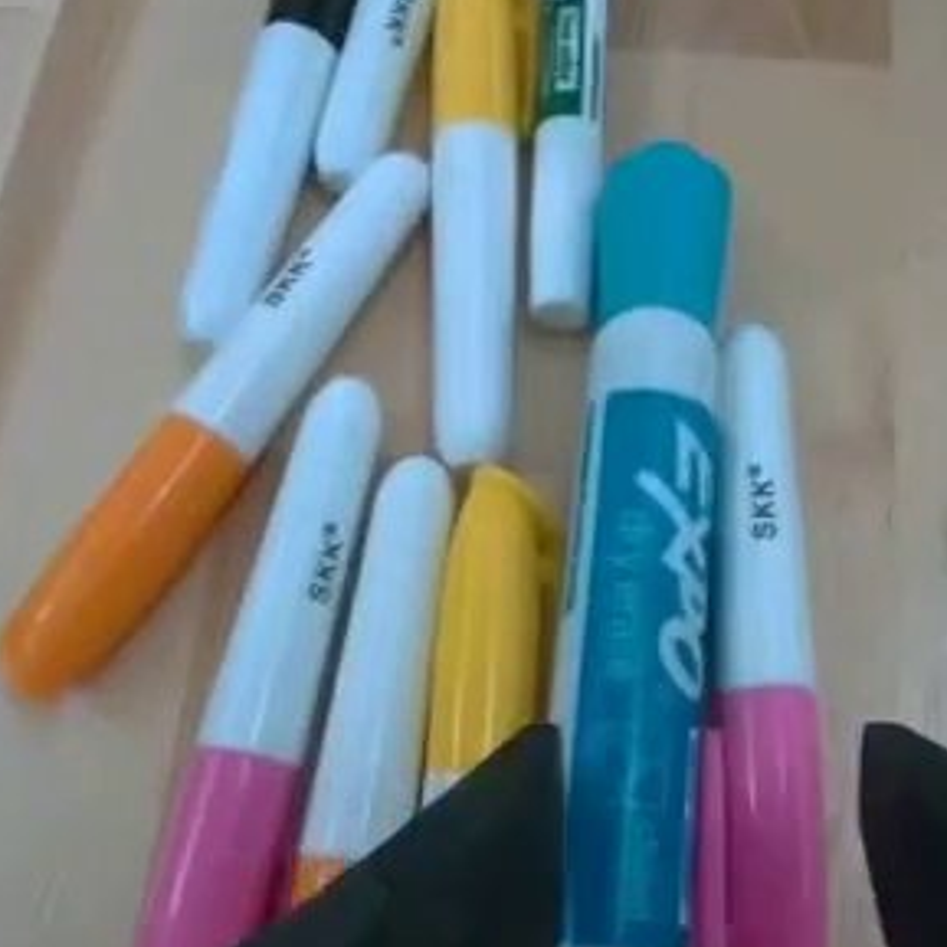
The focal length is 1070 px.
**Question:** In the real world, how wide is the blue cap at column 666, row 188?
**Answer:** 1.7 centimeters.

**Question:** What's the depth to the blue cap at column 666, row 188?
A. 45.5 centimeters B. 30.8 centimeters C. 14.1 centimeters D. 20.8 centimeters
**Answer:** C. 14.1 centimeters

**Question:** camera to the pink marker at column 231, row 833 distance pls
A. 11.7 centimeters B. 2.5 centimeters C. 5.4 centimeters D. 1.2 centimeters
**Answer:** A. 11.7 centimeters

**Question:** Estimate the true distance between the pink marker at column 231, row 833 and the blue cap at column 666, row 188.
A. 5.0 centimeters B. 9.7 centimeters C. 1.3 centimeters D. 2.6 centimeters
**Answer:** B. 9.7 centimeters

